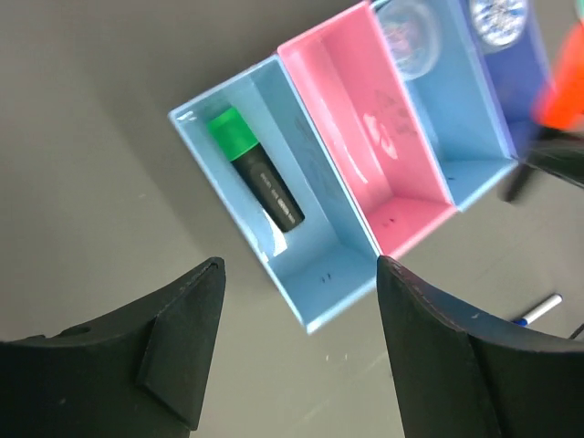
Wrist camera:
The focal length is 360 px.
What's the z-distance of the point at x=341, y=28 from the camera? In centimetres, please. Reply in plain English.
Answer: Depth: 26.5 centimetres.
Between the point at x=453, y=84 and the point at x=511, y=258, how far is it? In centimetres, please. Reply in plain English.
Answer: Looks like 24.1 centimetres.
Estimate the true distance between the point at x=513, y=380 and the point at x=341, y=28. In centimetres, please. Reply in plain English.
Answer: Somewhere around 27.0 centimetres.
Tell me how far into the scene the point at x=511, y=258 sits, measured from the camera. In centimetres, please. Reply in plain English.
Answer: 42.8 centimetres, roughly.
Give the depth of the point at x=446, y=78 relative to the camera. In centimetres, please. Reply in plain English.
Answer: The camera is 30.5 centimetres from the point at x=446, y=78.
What is the distance between the camera and the point at x=513, y=380? In centimetres, please. Reply in plain English.
Answer: About 5.3 centimetres.
Could you check if the point at x=240, y=32 is closer to the camera than 50 centimetres?
Answer: yes
Please determine how far apart the point at x=446, y=78 and the point at x=415, y=108 are. In centimetres, please. Reply in plain English.
Answer: My estimate is 4.3 centimetres.
